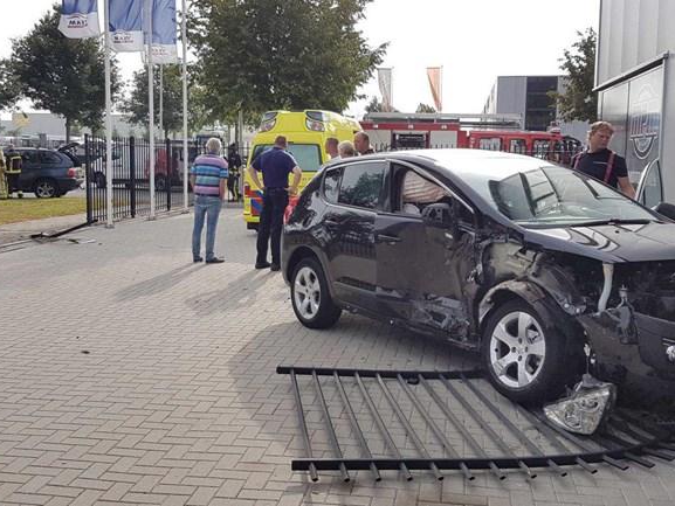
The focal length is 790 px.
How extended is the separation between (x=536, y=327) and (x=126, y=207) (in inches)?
681

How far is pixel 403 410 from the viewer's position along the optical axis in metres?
5.10

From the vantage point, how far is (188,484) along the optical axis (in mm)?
3986

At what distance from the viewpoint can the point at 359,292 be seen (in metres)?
6.75

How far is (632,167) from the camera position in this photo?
9981mm

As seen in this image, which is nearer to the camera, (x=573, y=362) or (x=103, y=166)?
(x=573, y=362)

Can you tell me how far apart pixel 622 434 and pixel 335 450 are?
1.71m

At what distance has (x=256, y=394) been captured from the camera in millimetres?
5460

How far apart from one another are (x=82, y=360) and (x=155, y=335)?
3.09 feet

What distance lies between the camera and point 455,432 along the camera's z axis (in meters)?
4.70

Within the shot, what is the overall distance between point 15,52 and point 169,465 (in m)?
44.1

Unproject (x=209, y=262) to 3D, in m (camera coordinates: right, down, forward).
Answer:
(-1.91, 0.14, 11.89)

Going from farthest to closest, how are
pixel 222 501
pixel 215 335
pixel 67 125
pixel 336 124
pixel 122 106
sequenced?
pixel 122 106
pixel 67 125
pixel 336 124
pixel 215 335
pixel 222 501

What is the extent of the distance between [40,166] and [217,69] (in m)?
6.94

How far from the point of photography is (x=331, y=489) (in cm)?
394

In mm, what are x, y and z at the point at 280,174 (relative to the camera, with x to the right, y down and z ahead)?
(-800, -1094, 11098)

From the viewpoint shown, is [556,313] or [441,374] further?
[441,374]

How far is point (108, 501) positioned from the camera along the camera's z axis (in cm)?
378

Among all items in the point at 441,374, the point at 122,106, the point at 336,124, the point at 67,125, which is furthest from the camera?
the point at 122,106

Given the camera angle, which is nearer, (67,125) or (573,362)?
(573,362)

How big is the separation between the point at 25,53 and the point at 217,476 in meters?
44.0

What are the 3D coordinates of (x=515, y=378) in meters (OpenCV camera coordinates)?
(1.16, 0.81, 5.16)

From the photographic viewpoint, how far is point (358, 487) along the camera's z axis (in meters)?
3.95
